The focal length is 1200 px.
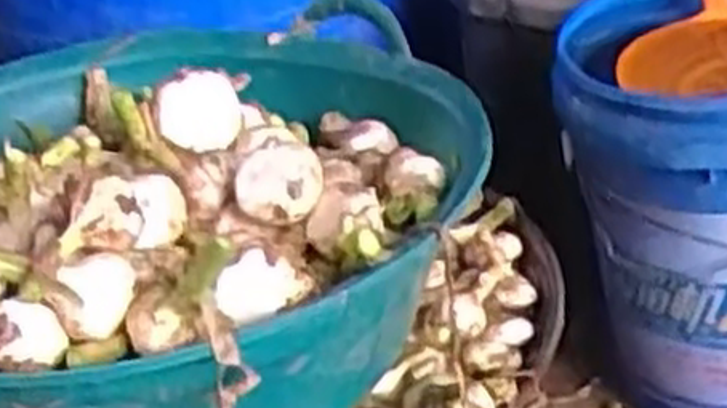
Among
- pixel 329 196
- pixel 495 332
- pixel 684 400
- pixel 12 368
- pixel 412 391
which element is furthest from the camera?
pixel 684 400

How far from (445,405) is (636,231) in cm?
28.9

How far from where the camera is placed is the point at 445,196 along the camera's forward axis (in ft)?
2.843

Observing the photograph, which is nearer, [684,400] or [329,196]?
[329,196]

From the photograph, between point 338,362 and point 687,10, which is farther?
point 687,10

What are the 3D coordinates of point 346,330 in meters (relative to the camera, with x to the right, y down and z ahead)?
(-0.011, 0.085, 0.803)

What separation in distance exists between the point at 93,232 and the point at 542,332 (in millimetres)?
425

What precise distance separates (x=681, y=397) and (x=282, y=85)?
0.487 m

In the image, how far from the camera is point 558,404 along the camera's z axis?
125.2 centimetres

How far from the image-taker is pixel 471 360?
96.9 centimetres

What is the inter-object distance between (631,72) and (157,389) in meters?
0.552

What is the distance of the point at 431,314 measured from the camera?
1021 millimetres

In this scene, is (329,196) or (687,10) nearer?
(329,196)

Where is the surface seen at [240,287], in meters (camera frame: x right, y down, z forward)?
(-0.075, 0.051, 0.735)

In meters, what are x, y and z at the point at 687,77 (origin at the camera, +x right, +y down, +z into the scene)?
(0.286, -0.111, 1.061)

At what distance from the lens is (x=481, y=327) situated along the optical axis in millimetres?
1032

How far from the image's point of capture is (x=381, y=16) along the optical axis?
1.124 meters

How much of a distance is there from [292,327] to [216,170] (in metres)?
0.152

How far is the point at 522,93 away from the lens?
1.410 m

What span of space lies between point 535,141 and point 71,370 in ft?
2.802

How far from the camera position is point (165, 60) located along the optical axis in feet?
3.865

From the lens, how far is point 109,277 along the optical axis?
2.419 ft

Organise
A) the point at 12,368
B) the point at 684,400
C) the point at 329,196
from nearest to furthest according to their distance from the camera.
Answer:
1. the point at 12,368
2. the point at 329,196
3. the point at 684,400
